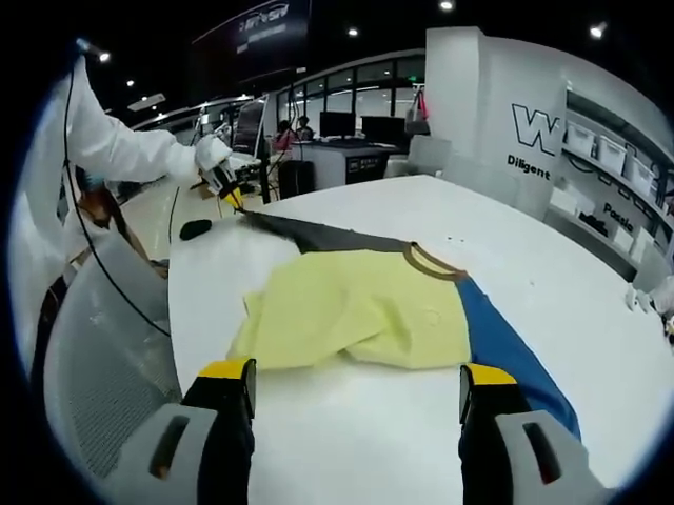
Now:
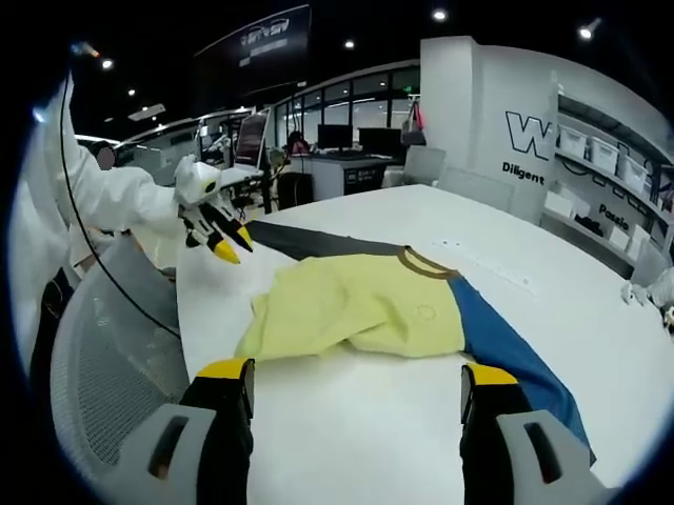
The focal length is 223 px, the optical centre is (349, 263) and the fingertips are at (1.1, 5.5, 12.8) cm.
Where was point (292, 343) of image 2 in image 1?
[285, 351]
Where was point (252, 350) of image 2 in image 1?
[244, 353]
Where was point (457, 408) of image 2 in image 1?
[456, 410]
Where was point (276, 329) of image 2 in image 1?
[270, 332]
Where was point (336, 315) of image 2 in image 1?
[335, 318]
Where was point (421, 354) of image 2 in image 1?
[424, 365]
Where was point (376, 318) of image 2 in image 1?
[377, 323]
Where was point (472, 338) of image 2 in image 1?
[478, 348]
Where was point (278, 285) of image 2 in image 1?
[274, 282]
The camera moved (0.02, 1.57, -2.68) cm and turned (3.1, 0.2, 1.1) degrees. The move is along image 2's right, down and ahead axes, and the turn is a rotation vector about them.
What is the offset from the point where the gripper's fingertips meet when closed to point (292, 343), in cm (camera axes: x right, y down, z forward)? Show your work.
Same point in image 1: (285, 351)
Lens distortion: too large to triangulate
Depth ≈ 23.2 cm
Right of the camera ≈ -6.4 cm
Down from the camera ≈ 8.9 cm
Offset = (right, down, depth) − fingertips = (-6.4, 8.9, 23.2) − (1.1, 5.5, 12.8) = (-7.5, 3.4, 10.4) cm
Is that point where the fingertips would close? no
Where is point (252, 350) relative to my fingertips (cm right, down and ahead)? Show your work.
Same point in image 1: (244, 353)
Lens distortion: too large to triangulate
Depth ≈ 24.3 cm
Right of the camera ≈ -12.1 cm
Down from the camera ≈ 10.9 cm
Offset = (right, down, depth) − fingertips = (-12.1, 10.9, 24.3) − (1.1, 5.5, 12.8) = (-13.2, 5.4, 11.5) cm
Is that point where the fingertips would close? no
